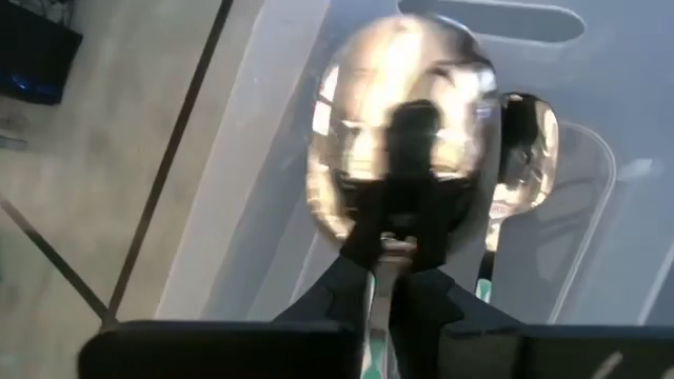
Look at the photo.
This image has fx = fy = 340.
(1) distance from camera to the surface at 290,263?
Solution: 184 mm
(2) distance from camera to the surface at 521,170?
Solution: 127 mm
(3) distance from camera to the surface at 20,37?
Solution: 1860 mm
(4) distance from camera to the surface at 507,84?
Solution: 154 mm
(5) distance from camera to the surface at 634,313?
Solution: 124 mm
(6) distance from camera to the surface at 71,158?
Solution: 1924 mm
